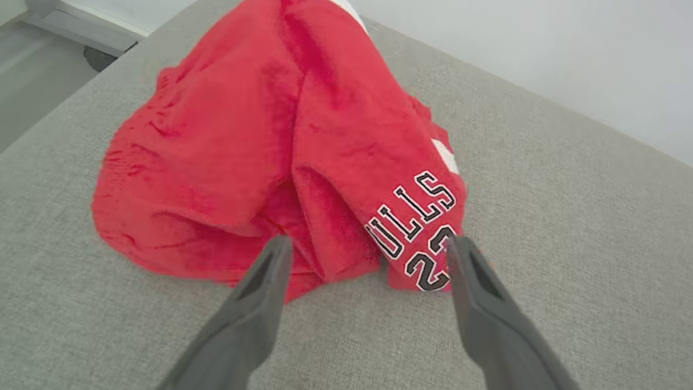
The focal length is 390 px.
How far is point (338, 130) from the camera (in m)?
0.176
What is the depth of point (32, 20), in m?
0.677
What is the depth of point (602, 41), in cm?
51.3
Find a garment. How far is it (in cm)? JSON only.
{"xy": [269, 146], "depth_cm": 17.5}
